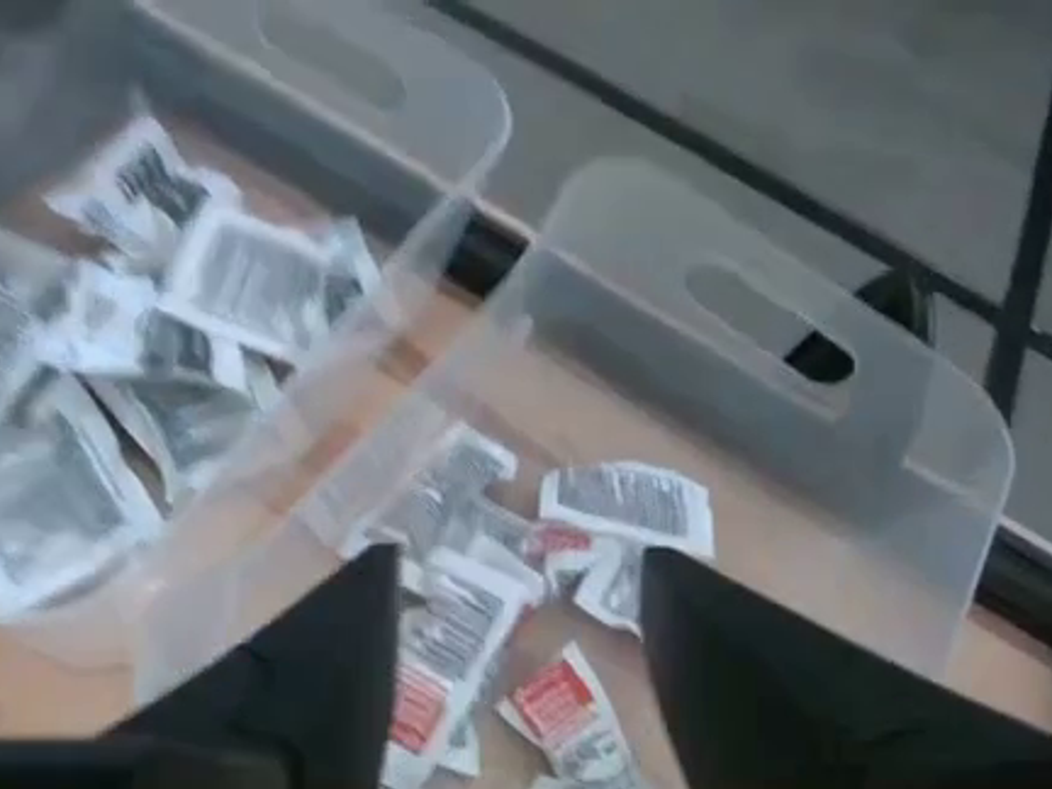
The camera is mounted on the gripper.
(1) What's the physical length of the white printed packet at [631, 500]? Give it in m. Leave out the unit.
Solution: 0.058
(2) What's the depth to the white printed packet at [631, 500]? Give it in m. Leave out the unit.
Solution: 0.255
